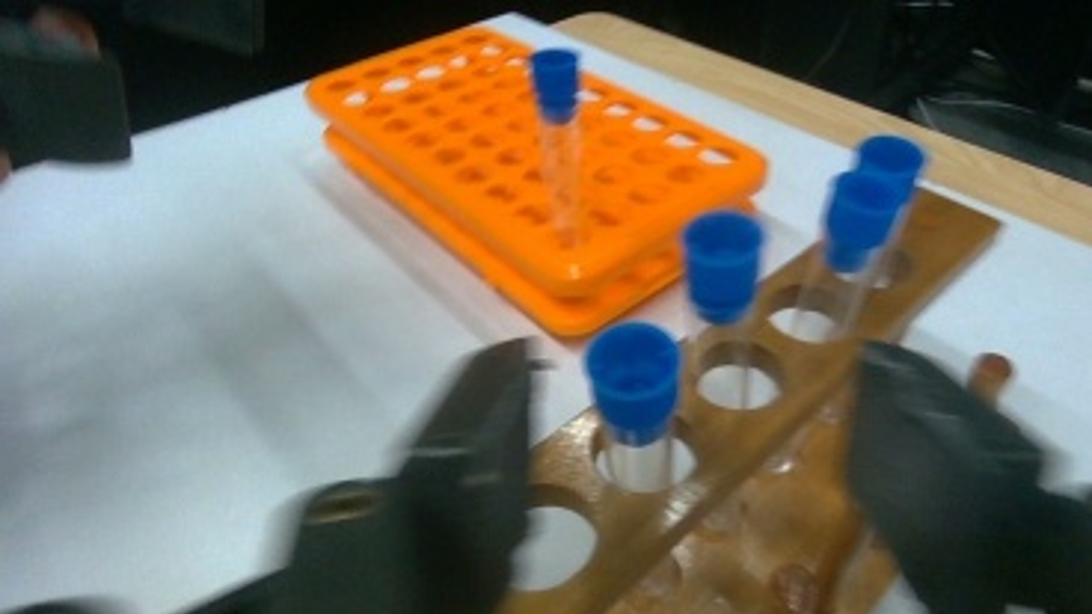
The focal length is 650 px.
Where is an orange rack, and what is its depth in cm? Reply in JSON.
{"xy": [431, 111], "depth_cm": 34.0}
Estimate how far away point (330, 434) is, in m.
0.250
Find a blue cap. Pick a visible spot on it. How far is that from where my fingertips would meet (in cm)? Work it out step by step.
Where the fingertips would meet: at (678, 392), depth ≈ 11.2 cm
Blue cap: at (630, 354), depth ≈ 11.0 cm
Ahead = object depth - fingertip depth = 11.0 - 11.2 = -0.2 cm
Right of the fingertips ≈ -0.8 cm
Down from the fingertips ≈ -0.7 cm
Straight-line distance = √(ahead² + right² + down²) = √((-0.2)² + (-0.8)² + (-0.7)²) = 1.1 cm
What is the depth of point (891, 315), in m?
0.166
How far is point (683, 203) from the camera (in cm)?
26.9
